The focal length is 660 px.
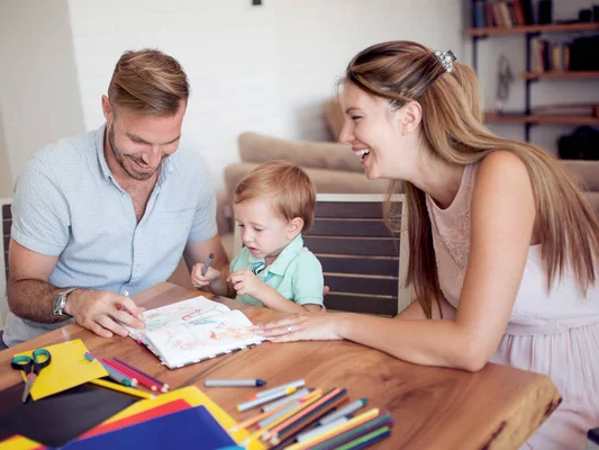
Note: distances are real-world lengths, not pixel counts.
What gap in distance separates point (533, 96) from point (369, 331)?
5.74 meters

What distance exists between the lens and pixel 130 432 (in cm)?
100

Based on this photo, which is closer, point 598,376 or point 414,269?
point 598,376

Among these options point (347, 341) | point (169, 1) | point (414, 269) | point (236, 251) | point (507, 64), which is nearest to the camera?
point (347, 341)

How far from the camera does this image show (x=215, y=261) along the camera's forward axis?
216cm

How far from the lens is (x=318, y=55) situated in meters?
4.71

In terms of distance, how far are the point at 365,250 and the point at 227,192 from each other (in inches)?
65.6

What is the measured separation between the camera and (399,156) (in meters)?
1.49

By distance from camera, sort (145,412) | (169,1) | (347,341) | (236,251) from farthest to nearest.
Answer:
(169,1) > (236,251) > (347,341) > (145,412)

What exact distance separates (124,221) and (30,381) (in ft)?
2.53

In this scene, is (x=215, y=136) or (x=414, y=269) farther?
(x=215, y=136)

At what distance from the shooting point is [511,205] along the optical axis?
1285mm

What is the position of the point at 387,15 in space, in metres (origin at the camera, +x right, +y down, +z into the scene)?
(0.70, -1.67, 5.28)

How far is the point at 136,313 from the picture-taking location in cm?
142

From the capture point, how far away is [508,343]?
1.53 meters

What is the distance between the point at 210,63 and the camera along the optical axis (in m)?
3.76

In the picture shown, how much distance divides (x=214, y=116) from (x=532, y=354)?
2.75 metres

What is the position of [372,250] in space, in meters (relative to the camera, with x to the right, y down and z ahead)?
(0.23, 0.08, 2.08)

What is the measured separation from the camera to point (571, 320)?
1463mm

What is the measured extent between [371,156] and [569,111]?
17.0 ft

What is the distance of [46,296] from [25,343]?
314mm

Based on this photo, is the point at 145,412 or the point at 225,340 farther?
the point at 225,340

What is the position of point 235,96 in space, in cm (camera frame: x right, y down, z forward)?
(-38, -77, 393)
